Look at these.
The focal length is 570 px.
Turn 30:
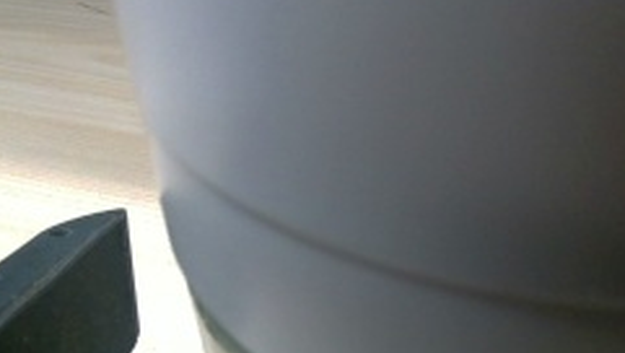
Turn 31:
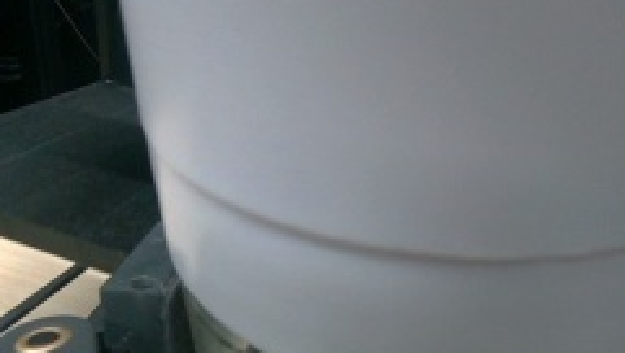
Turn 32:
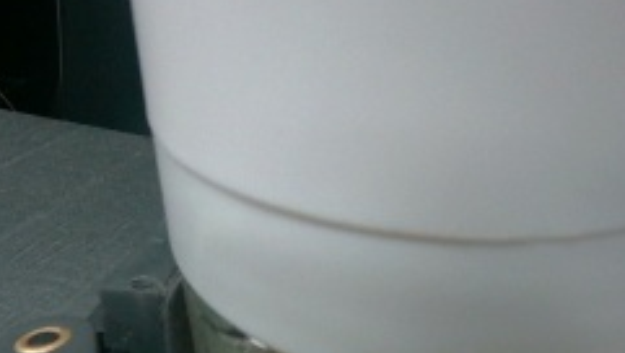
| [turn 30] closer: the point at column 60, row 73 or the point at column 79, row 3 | the point at column 60, row 73 |
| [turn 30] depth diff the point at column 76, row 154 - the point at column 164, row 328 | 0.059 m |
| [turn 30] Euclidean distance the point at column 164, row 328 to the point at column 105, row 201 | 0.057 m |
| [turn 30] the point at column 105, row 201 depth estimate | 0.180 m |
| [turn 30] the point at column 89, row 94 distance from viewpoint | 0.233 m |
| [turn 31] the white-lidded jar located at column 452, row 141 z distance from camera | 0.044 m |
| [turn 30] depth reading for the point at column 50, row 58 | 0.258 m |
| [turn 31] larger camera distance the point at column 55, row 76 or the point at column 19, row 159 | the point at column 55, row 76 |
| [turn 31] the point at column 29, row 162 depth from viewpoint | 0.317 m |
